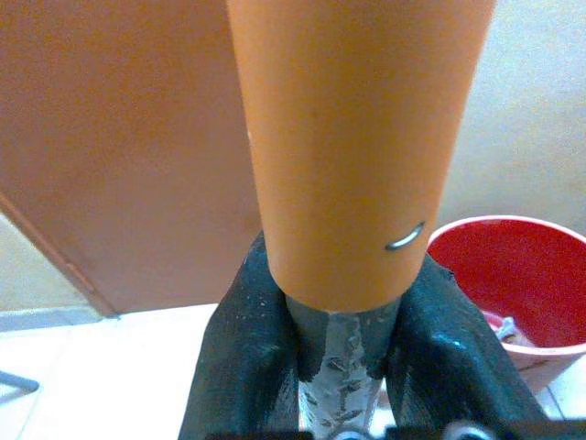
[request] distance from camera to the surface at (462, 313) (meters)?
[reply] 0.063 m
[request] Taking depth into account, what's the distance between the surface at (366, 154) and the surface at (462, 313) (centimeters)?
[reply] 3.3 cm
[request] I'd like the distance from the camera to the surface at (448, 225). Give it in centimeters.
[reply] 64.7 cm
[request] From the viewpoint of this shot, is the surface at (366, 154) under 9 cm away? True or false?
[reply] true
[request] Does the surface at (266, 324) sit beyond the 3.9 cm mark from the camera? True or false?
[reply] true
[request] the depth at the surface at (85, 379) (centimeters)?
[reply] 88.3 cm
